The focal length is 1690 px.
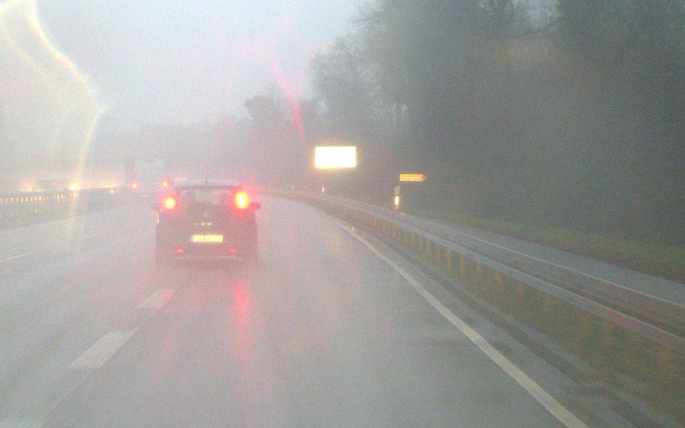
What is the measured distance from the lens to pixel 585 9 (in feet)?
204

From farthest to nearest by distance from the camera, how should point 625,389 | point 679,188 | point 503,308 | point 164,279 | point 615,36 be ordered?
point 615,36, point 679,188, point 164,279, point 503,308, point 625,389

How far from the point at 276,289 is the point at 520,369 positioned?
501 inches

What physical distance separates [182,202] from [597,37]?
40303 millimetres

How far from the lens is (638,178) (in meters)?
50.2

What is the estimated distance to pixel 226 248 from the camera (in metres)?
26.1

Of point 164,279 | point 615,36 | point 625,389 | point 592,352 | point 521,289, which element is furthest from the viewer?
point 615,36

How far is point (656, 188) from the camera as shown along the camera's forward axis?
4509cm

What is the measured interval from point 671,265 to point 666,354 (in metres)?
16.5

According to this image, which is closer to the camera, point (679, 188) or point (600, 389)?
point (600, 389)

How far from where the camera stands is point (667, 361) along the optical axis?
44.0 feet

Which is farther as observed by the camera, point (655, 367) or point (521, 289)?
point (521, 289)

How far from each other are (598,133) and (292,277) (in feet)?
85.2

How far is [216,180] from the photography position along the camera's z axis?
26123 millimetres

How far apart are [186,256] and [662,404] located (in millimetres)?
15797

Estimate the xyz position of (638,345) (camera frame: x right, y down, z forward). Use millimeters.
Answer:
(2526, 1120, 14520)

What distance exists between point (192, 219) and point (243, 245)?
0.87 meters

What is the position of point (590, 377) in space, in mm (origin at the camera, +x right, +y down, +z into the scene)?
(1870, 1223, 12806)

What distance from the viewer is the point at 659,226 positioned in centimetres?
3997

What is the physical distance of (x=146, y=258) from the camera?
85.5ft

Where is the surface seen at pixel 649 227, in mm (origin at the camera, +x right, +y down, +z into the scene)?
(7573, 324, 41879)

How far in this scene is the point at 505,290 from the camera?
21038mm

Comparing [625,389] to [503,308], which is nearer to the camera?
[625,389]
